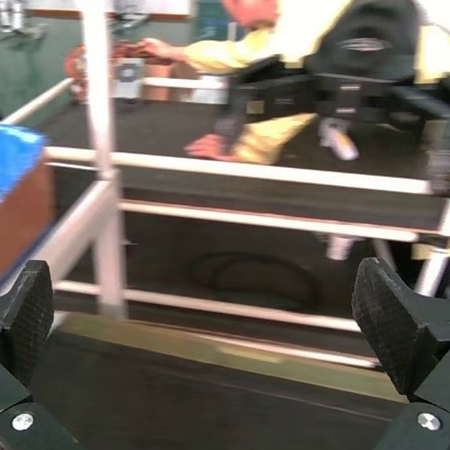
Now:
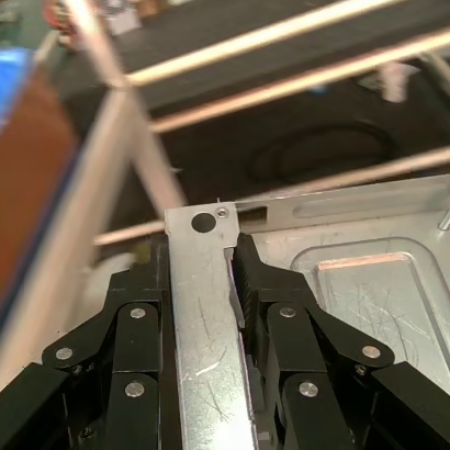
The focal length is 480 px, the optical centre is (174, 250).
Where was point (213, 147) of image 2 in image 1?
[168, 236]
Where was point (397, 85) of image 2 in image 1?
[341, 245]
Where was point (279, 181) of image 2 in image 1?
[211, 291]
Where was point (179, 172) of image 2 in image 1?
[129, 246]
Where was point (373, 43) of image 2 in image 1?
[327, 213]
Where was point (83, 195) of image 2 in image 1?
hidden
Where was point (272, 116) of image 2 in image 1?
[229, 230]
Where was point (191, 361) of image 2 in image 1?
out of view
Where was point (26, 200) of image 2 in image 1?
out of view
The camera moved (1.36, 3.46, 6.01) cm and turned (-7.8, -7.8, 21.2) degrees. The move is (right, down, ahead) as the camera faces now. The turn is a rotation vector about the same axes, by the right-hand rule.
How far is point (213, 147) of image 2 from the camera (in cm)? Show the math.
In image 1: (168, 236)
Lens distortion: small
Corrected for the turn = (168, 236) rotated by (7.8, 7.8, -21.2) degrees = (216, 162)
Parallax in y = 162 - 147 = 15 px
Pixels from centre = 162 - 250 = -88 px
Depth = (focal length * move down - pixels from centre * move ahead) / parallax = (480 * 3.46 - (-88) * 6.01) / 15 = (1660.8 - (-528.88)) / 15 = 2189.68 / 15 = 146.0 cm
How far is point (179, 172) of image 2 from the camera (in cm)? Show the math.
In image 1: (129, 246)
Lens distortion: small
Corrected for the turn = (129, 246) rotated by (7.8, 7.8, -21.2) degrees = (183, 186)
Parallax in y = 186 - 172 = 14 px
Pixels from centre = 186 - 250 = -64 px
Depth = (focal length * move down - pixels from centre * move ahead) / parallax = (480 * 3.46 - (-64) * 6.01) / 14 = (1660.8 - (-384.64)) / 14 = 2045.44 / 14 = 146.1 cm
